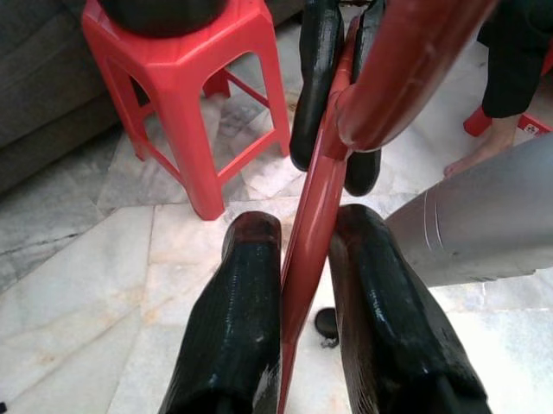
In this image, the depth of pixel x=116, y=297 is roughly 79.9 cm.
Measured from the camera, the closer of pixel x=507, y=290 and pixel x=530, y=231 is pixel x=530, y=231.
Along the viewing axis, pixel x=207, y=43 lies beyond pixel x=454, y=43 by 49.4 cm.
The estimated depth of pixel x=238, y=197 from the camera is 95.2 cm.
From the lens, pixel x=180, y=192 is about 91.6 cm away.
